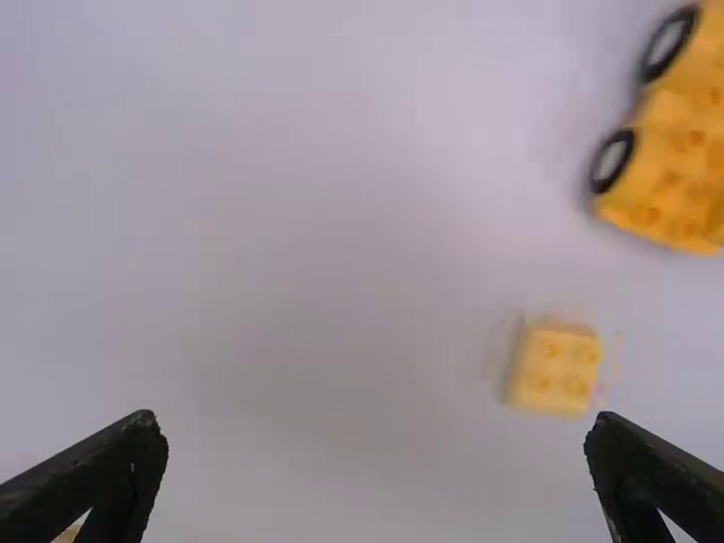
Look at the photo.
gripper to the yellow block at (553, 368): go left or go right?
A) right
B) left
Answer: A) right
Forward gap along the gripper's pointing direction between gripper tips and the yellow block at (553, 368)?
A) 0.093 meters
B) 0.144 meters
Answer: A) 0.093 meters
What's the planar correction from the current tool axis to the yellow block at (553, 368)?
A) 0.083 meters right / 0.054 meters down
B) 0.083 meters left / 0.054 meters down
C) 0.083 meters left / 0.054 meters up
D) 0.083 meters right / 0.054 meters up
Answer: A) 0.083 meters right / 0.054 meters down
